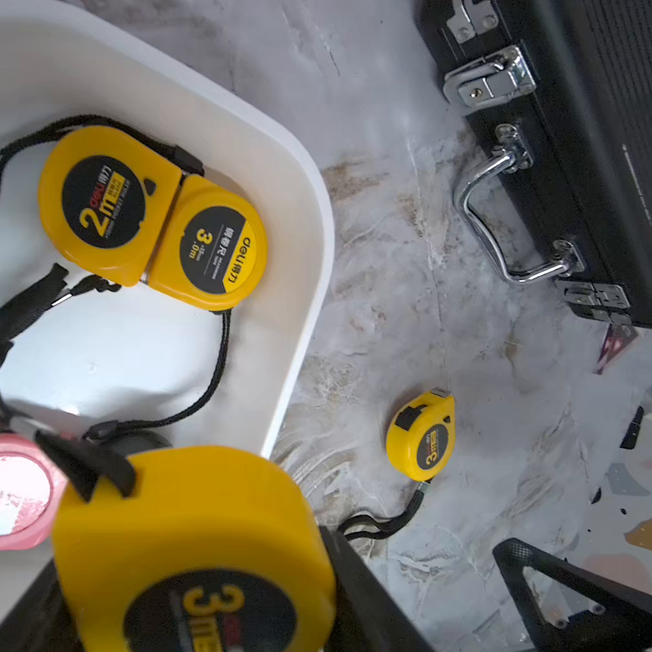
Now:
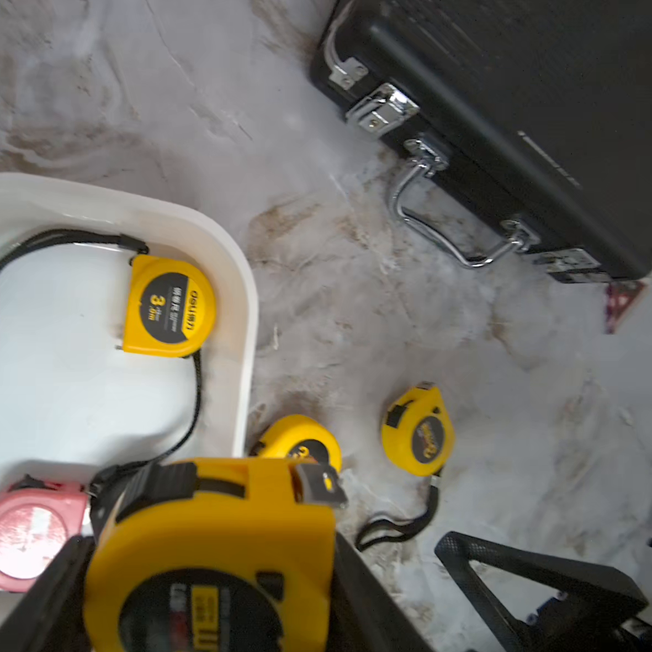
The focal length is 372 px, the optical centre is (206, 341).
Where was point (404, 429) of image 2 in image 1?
[415, 433]
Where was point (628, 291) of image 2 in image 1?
[624, 337]
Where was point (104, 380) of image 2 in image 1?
[119, 321]
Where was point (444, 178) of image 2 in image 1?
[519, 178]
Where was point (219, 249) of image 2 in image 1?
[303, 193]
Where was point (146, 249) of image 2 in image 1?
[202, 172]
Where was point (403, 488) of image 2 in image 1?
[390, 488]
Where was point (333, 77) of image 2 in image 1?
[452, 22]
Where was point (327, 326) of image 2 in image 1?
[363, 311]
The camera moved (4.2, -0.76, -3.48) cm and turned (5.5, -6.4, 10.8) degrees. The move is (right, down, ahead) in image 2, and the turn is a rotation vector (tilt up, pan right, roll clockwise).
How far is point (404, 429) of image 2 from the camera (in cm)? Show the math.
Same point in image 1: (415, 433)
Lens distortion: small
Without the rotation = (415, 433) rotated by (-5.5, 6.4, -10.8) degrees = (499, 431)
Parallax in x = 499 − 404 = 95 px
Pixels from centre = 499 − 206 = 293 px
Depth = (focal length × move right − pixels from centre × move ahead) / parallax = (372 × 4.2 − 293 × (-3.48)) / 95 = (1562.4 − (-1019.64)) / 95 = 2582.04 / 95 = 27.2 cm
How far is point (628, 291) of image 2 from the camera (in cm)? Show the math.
Same point in image 1: (624, 337)
Lens distortion: small
Without the rotation = (624, 337) rotated by (-5.5, 6.4, -10.8) degrees = (722, 281)
Parallax in x = 722 − 628 = 94 px
Pixels from centre = 722 − 206 = 516 px
Depth = (focal length × move right − pixels from centre × move ahead) / parallax = (372 × 4.2 − 516 × (-3.48)) / 94 = (1562.4 − (-1795.68)) / 94 = 3358.08 / 94 = 35.7 cm
